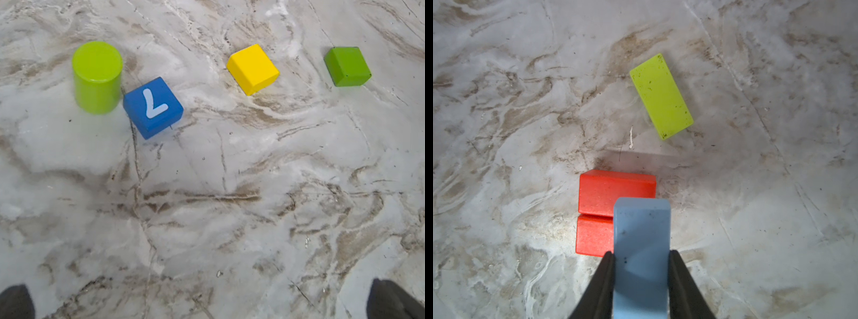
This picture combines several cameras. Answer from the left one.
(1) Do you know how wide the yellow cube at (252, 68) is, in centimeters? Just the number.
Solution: 3.2
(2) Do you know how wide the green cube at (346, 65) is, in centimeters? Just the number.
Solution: 3.3
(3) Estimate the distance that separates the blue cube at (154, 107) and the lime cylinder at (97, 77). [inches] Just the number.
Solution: 1.7
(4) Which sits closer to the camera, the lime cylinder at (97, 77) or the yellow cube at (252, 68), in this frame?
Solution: lime cylinder
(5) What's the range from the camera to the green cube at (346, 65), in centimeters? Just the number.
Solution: 29.3
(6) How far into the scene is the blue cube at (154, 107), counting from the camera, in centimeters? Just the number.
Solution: 22.7
